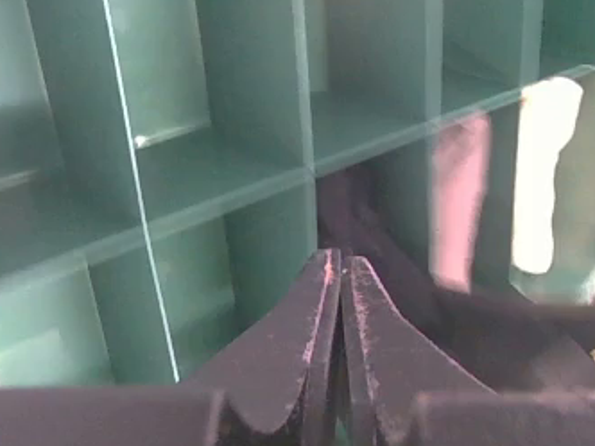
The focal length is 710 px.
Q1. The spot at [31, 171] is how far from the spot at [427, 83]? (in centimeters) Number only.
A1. 14.8

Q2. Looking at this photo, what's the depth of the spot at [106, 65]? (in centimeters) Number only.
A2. 19.5

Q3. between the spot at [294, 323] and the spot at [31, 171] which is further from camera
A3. spot at [31, 171]

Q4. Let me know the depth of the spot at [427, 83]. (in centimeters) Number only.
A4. 26.5

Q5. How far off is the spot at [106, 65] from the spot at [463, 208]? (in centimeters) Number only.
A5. 18.8

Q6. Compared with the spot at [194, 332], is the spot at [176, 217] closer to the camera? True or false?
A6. true

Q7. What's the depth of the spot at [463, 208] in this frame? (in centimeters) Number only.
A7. 32.6

